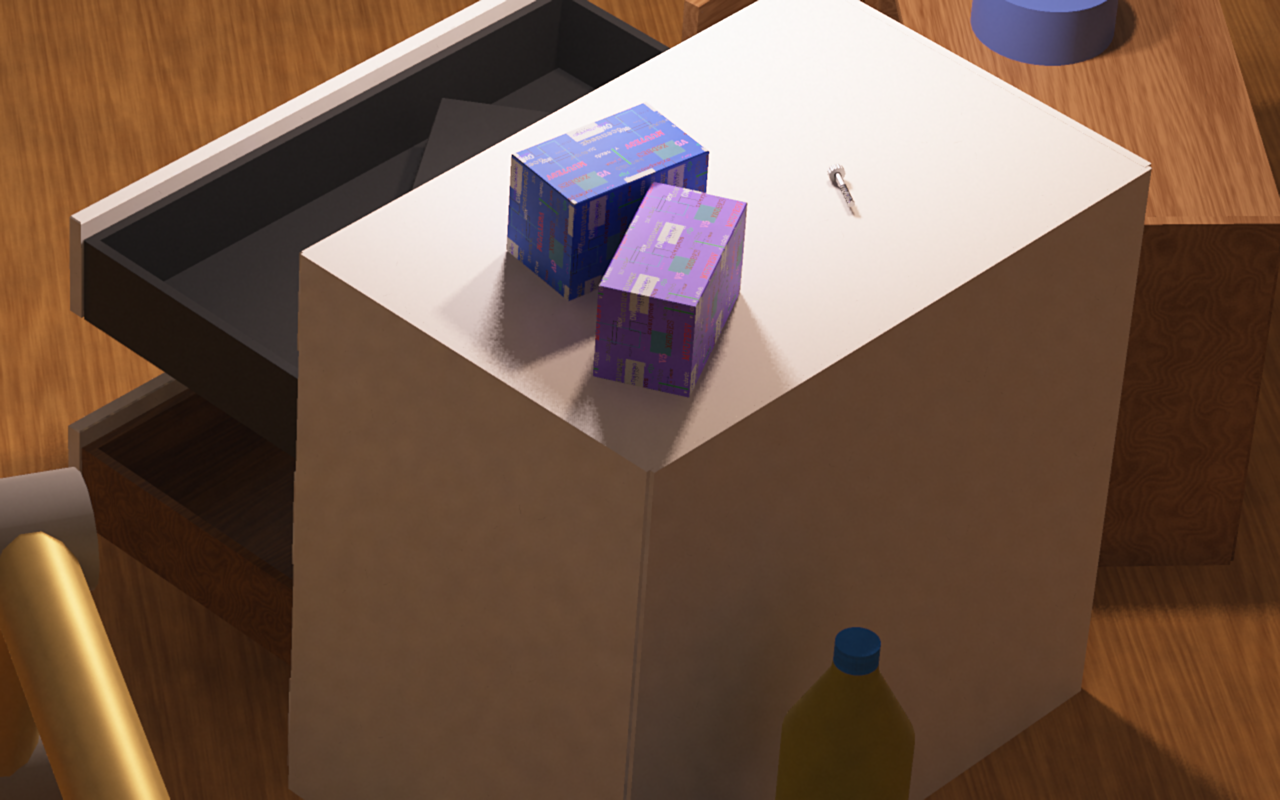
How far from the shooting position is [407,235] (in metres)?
3.715

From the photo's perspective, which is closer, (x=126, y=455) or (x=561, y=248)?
(x=561, y=248)

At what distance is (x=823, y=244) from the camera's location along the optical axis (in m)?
3.733

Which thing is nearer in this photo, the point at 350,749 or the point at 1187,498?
the point at 350,749

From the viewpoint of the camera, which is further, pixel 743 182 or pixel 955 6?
pixel 955 6

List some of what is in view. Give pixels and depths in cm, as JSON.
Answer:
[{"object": "bolt", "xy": [838, 177], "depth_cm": 378.1}]

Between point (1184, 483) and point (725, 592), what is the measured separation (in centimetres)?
62.8

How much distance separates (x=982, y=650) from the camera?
13.011ft

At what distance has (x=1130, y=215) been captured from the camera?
383.3 cm

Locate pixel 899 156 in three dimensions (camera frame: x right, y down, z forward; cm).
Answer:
(17.6, -16.5, 381.9)

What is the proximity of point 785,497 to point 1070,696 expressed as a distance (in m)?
0.511

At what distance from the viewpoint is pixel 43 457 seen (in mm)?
4257

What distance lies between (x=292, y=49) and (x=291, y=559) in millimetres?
804

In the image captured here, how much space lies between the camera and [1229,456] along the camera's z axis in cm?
416.9

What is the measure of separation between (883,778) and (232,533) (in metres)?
0.598

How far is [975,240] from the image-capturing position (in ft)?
12.292

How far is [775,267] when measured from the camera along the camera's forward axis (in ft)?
12.171

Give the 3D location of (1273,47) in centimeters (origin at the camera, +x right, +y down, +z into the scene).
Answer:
(53.9, -30.0, 479.4)
